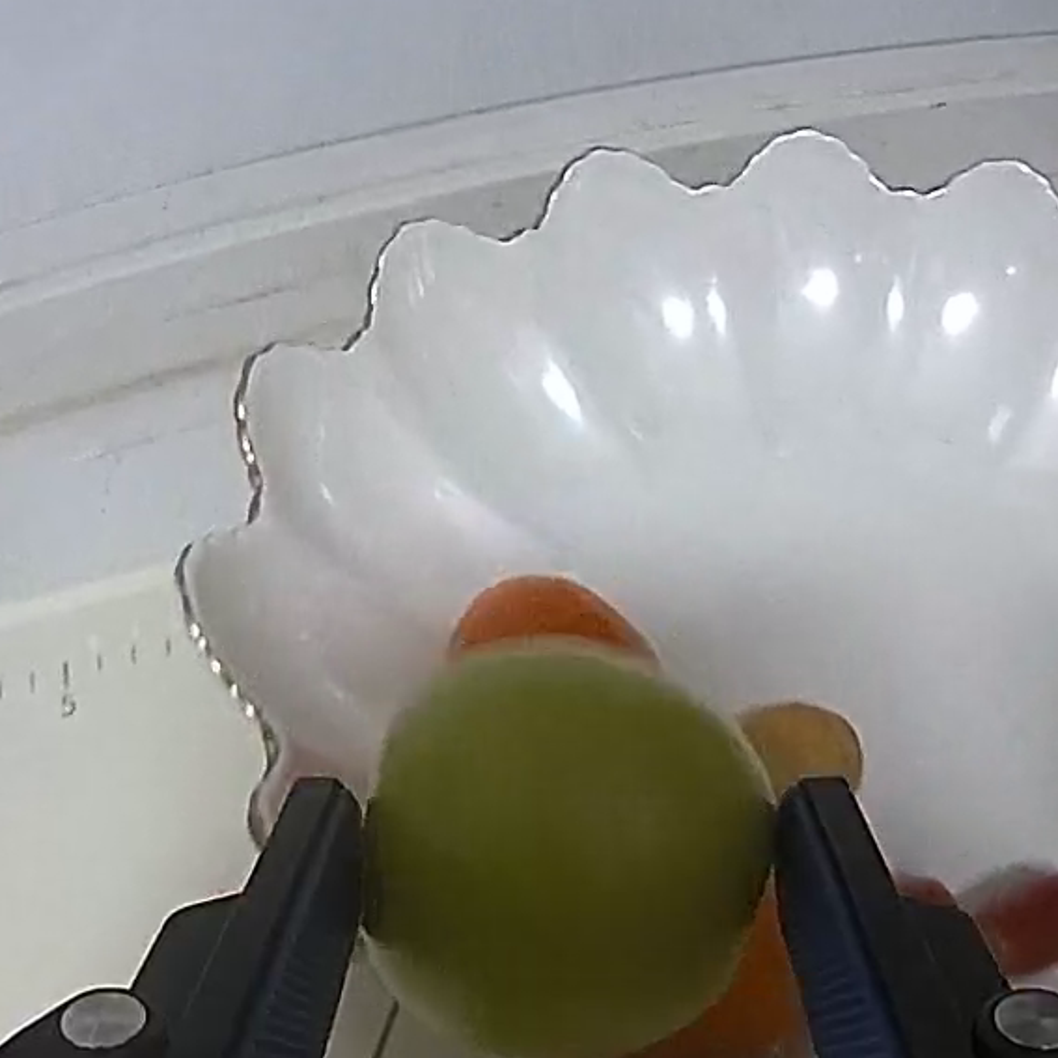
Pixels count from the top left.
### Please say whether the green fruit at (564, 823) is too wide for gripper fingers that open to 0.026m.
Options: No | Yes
Yes

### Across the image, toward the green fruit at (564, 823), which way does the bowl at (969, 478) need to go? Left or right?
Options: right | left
left

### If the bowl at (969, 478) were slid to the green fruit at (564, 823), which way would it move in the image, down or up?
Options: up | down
down

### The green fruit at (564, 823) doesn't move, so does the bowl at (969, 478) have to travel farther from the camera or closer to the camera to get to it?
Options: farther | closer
closer

